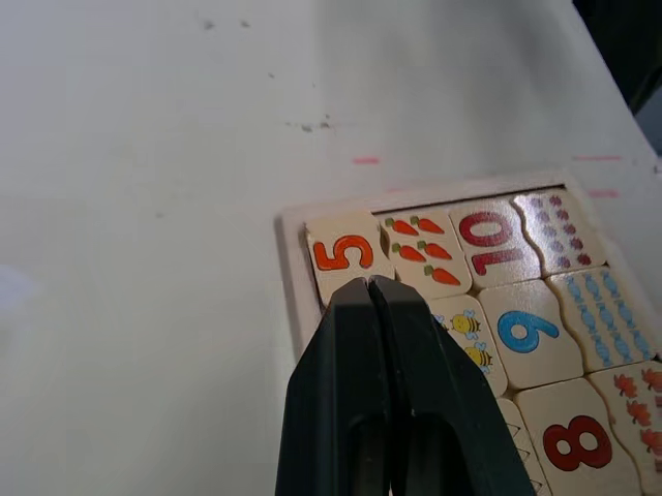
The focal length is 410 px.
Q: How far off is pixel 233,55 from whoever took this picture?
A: 0.212 metres
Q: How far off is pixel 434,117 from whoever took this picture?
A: 0.195 metres
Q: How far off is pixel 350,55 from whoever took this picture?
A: 0.214 metres
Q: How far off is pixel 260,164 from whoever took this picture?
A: 0.180 metres
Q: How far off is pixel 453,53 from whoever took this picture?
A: 0.217 metres
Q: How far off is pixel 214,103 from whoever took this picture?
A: 0.196 metres
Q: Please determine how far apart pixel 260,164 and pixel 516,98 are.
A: 0.132 metres
